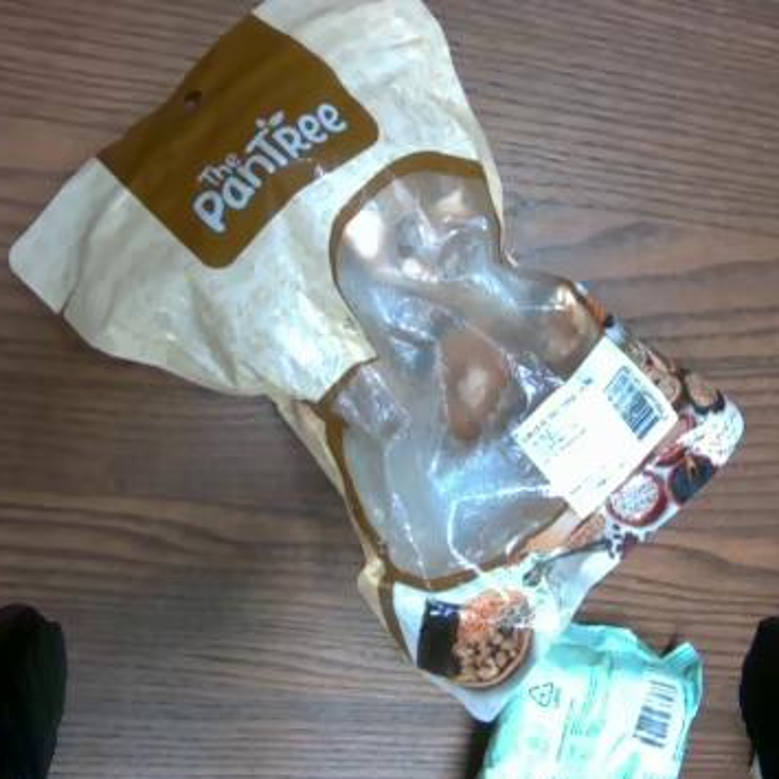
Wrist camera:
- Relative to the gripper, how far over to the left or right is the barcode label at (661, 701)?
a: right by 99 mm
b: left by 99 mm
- a
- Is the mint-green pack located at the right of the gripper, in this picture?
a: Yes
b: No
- a
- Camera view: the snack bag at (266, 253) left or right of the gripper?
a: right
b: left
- b
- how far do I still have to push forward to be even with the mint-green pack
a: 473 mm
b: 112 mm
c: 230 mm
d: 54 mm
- b
